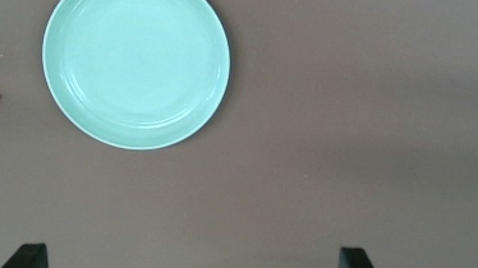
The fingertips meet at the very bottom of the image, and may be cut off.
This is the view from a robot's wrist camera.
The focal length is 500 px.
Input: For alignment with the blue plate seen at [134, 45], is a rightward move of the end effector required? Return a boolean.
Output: false
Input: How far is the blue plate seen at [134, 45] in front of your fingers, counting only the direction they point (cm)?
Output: 38.7 centimeters
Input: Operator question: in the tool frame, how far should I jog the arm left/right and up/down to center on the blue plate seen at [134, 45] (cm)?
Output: left by 9.0 centimeters, then up by 5.2 centimeters
